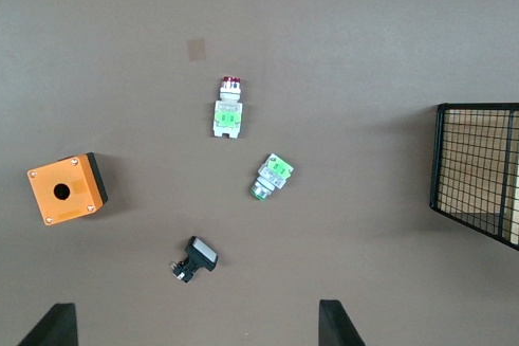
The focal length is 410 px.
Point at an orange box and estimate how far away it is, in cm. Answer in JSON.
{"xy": [69, 188], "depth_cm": 54.2}
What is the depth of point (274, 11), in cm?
57.2
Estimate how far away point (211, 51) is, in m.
0.577
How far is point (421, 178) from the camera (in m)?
0.607
